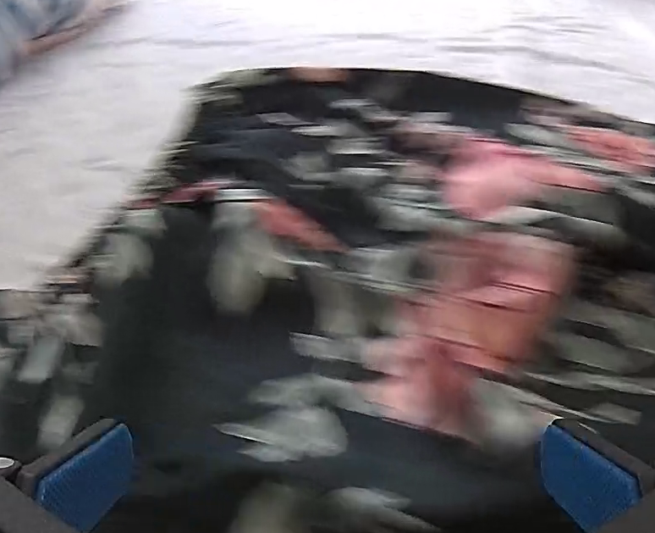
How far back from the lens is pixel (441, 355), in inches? 9.8 in
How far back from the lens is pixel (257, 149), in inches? 15.4 in
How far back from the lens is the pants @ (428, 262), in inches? 10.8 in
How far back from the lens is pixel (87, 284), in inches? 11.3 in
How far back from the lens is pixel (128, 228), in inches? 12.1 in
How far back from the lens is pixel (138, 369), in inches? 9.6 in
